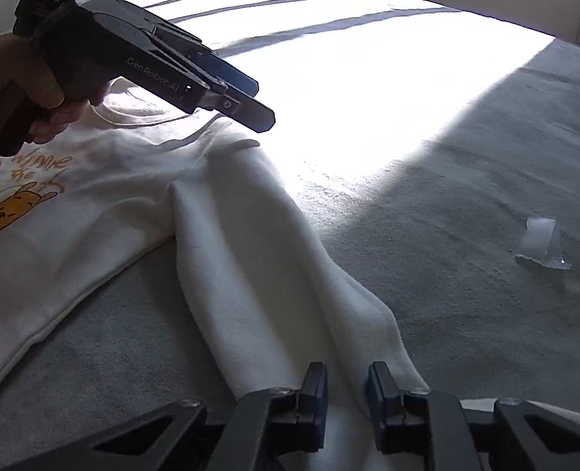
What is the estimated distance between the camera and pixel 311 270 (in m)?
0.169

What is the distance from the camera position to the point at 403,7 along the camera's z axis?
38.74 inches

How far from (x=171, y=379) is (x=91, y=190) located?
0.540 feet

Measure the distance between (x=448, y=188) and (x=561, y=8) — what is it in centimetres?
215.6

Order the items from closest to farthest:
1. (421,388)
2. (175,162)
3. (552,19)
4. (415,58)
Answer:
(421,388) → (175,162) → (415,58) → (552,19)

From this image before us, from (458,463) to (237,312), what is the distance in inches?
4.45

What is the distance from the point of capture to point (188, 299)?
0.179 m

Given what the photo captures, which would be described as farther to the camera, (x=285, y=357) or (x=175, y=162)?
(x=175, y=162)

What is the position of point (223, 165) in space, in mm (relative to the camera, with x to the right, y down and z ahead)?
(-37, -39, 229)

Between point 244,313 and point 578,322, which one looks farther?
point 578,322

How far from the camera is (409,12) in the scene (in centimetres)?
90.2

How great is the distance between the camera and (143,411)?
0.147 metres

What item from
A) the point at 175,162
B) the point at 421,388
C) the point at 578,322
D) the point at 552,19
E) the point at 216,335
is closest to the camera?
the point at 421,388

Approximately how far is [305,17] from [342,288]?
2.458 ft

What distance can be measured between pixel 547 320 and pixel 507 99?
13.52 inches

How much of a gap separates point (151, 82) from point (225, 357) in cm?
14.9

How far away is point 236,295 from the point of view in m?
0.167

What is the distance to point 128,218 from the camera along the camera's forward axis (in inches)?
9.26

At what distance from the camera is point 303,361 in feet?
0.479

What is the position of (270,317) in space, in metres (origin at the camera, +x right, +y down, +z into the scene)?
(-0.008, 0.032, 0.160)

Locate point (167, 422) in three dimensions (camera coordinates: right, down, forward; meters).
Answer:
(-0.027, 0.038, 0.079)

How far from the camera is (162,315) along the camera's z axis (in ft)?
0.608

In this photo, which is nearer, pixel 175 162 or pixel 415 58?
pixel 175 162
